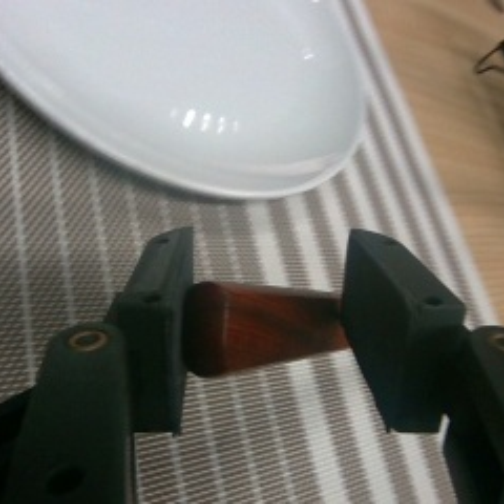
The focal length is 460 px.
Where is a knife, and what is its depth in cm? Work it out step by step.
Position in the image: (261, 328)
Edges: (265, 286), (265, 366)
Size in pixels = 366 − 286 = 80 px
Actual size ≈ 1.7 cm
Distance = focal length × actual size / size in pixels = 460 × 1.7 / 80 = 9.8 cm
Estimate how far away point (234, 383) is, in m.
0.157
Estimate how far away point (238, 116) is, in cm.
21.0
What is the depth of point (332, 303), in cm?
11.5
